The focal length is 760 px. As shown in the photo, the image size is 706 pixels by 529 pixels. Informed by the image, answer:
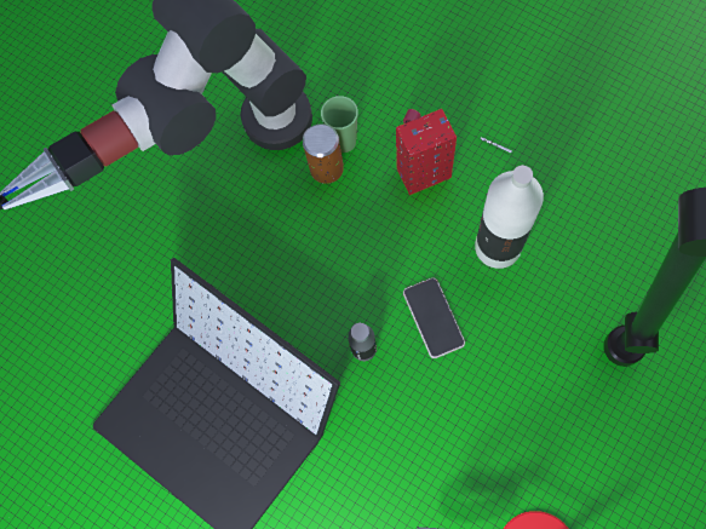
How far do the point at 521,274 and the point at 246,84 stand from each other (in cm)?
60.1

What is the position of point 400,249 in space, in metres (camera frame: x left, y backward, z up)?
(-0.090, -1.442, 0.027)

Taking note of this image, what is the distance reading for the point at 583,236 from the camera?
142.6 centimetres

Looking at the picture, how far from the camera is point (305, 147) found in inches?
54.67

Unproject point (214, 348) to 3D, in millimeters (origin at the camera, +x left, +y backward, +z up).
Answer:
(245, -1353, -149)

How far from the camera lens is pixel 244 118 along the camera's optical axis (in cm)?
151.4

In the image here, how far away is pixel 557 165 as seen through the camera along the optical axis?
1477mm

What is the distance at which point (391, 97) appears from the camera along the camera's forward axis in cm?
154.8

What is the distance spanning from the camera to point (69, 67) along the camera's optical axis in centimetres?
161.8

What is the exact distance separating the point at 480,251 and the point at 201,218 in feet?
1.769

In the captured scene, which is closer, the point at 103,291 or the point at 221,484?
the point at 221,484

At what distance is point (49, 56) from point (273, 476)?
993mm

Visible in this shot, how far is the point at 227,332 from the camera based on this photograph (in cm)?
128.2

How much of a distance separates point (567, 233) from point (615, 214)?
0.101 meters

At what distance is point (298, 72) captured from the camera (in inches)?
53.38
